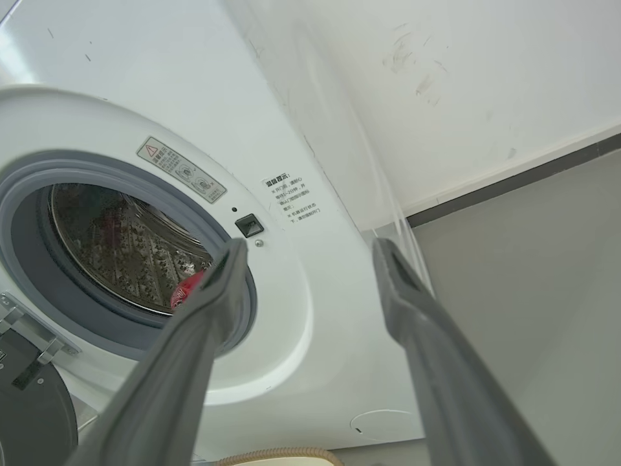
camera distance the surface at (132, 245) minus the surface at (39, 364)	278mm
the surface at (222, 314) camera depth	85mm
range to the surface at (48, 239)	454mm
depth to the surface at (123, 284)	578mm
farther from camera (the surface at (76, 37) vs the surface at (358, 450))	The surface at (358, 450)
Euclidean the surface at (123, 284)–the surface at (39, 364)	171mm
